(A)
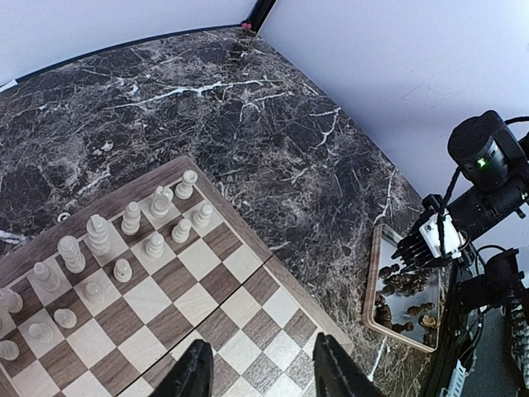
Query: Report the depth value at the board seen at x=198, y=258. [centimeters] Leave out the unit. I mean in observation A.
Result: 25.2
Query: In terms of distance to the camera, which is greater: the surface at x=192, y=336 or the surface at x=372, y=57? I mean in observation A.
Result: surface at x=372, y=57
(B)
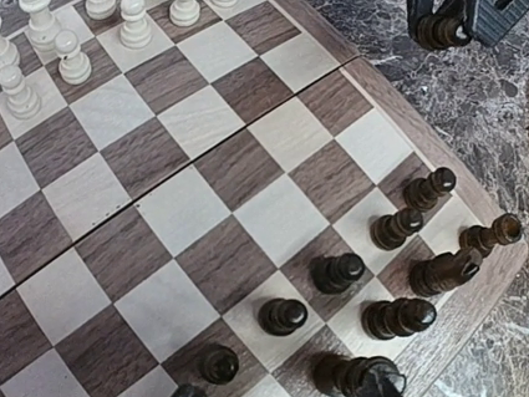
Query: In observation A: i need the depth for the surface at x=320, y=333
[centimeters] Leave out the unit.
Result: 9.7
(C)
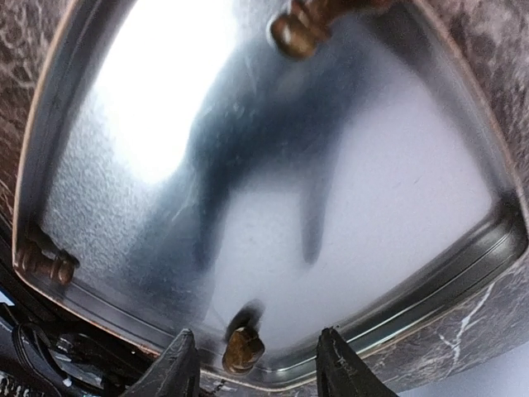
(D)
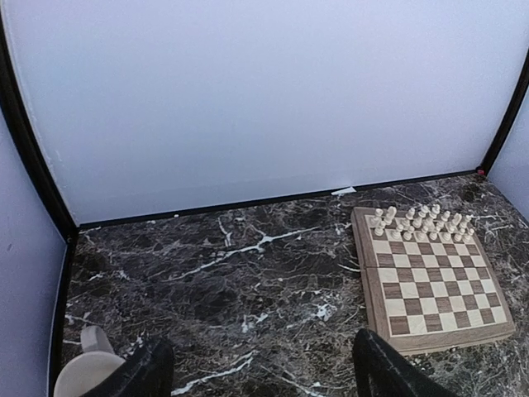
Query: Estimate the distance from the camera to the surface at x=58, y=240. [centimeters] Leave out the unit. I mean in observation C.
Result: 9.9
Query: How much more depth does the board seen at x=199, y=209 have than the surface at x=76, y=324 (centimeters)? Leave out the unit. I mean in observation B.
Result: 2.4
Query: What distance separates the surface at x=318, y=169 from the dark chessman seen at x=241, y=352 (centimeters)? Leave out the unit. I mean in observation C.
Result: 9.3
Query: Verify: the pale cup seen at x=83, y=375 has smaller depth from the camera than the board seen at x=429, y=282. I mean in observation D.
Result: yes
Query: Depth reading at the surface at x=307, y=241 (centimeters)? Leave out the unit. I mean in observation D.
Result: 49.5
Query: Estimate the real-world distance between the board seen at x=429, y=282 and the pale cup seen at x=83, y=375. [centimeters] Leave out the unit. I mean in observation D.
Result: 49.6
